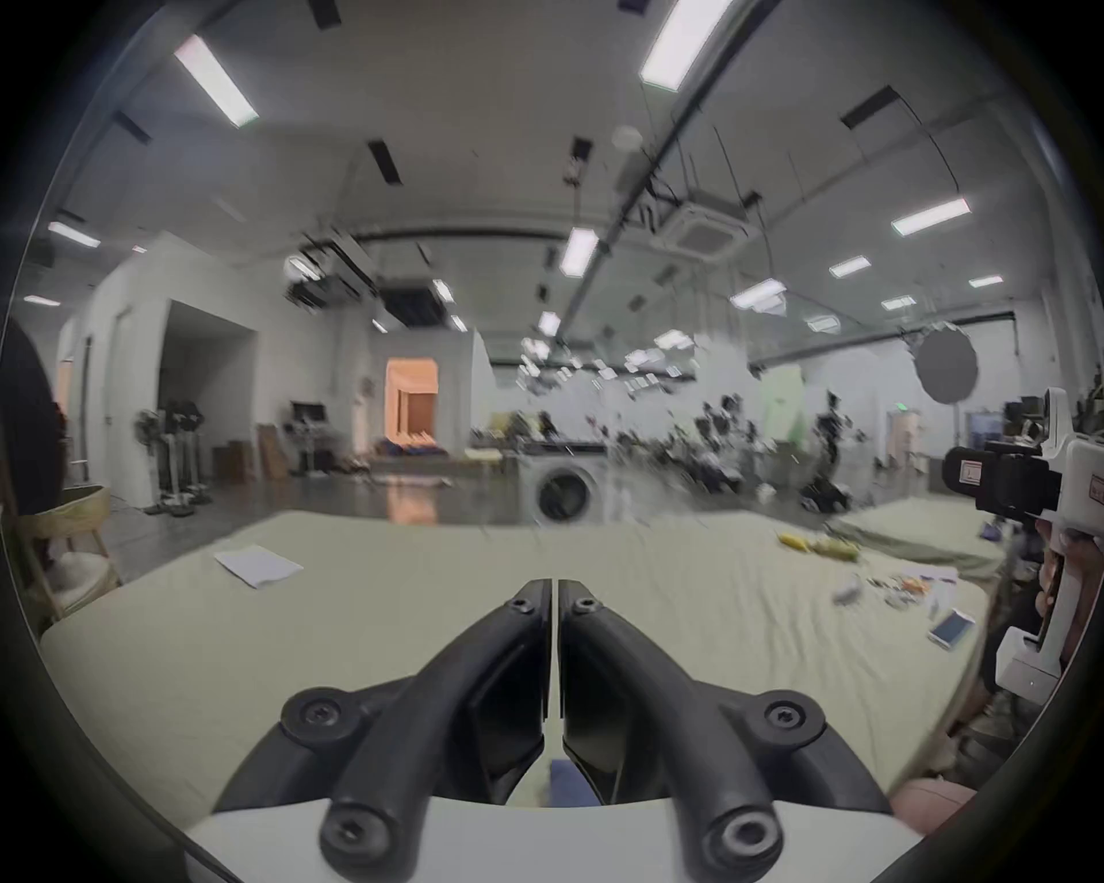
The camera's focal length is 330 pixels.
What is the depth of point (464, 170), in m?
4.201
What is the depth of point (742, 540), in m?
0.946
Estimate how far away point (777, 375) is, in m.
4.950
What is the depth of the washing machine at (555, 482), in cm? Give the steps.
Real size ≈ 61.1 cm
Edges: (518, 484), (609, 481)
Size in pixels = sqrt((609 - 518)^2 + (484 - 481)^2) = 91 px
Depth = focal length * real size / size in pixels = 330 * 61.1 / 91 = 221.6 cm
